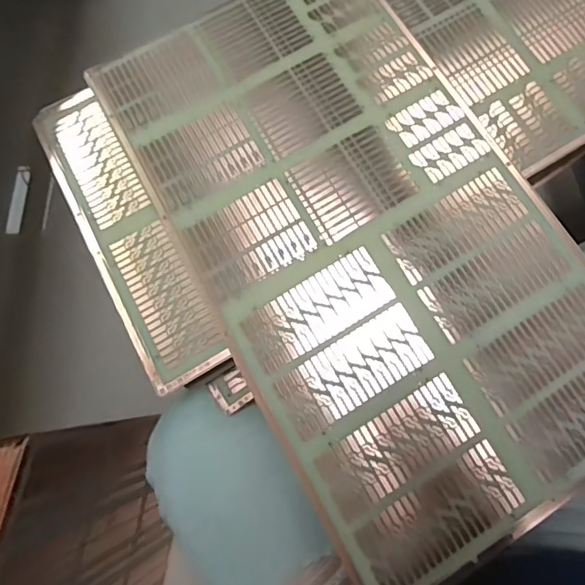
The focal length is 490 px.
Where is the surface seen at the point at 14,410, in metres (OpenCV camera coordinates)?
(-0.470, 0.194, 0.960)

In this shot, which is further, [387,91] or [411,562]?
[387,91]

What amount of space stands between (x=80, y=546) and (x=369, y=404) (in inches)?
16.30

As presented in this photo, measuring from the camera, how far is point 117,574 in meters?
0.69

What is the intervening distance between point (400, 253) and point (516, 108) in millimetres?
154

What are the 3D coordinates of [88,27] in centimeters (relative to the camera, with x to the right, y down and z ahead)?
(-45.3, -59.9, 111.2)

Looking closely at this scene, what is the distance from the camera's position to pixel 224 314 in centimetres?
36.4

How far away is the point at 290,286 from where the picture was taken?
1.184 feet

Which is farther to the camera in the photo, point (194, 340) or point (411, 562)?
point (194, 340)

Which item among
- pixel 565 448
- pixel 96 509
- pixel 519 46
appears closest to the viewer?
pixel 565 448

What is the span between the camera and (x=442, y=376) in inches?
13.11

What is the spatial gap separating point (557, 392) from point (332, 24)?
33.4cm

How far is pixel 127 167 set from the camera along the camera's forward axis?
0.40m

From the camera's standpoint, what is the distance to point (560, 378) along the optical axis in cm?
32.2

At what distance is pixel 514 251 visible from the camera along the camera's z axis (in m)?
0.34

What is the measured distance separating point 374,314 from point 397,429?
0.254ft

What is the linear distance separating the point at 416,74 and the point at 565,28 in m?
0.13

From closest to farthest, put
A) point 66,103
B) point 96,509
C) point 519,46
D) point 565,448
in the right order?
1. point 565,448
2. point 519,46
3. point 66,103
4. point 96,509

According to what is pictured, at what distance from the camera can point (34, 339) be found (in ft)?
3.20

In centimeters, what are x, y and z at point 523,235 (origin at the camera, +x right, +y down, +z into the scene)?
(16.8, -4.1, 33.5)

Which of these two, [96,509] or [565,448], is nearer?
[565,448]

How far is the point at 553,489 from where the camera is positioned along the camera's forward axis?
1.021ft

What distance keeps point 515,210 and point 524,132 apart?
0.07 metres
